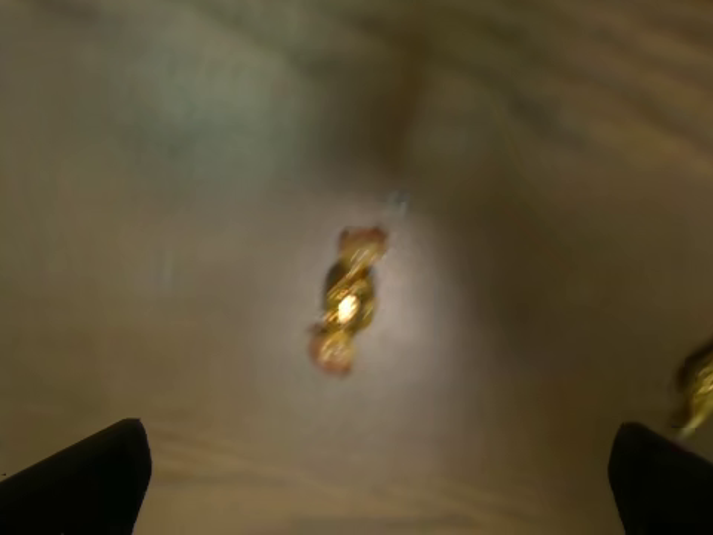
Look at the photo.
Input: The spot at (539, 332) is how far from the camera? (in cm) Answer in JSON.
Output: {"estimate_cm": 20.1}
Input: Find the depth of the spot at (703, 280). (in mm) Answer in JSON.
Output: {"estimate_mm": 192}
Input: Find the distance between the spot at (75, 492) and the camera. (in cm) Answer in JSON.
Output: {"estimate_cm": 7.6}
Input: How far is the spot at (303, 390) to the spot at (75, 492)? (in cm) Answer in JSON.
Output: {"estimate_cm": 13.9}
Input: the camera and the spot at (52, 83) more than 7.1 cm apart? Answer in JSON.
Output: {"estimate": true}
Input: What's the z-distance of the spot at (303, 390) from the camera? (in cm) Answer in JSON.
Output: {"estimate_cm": 21.2}
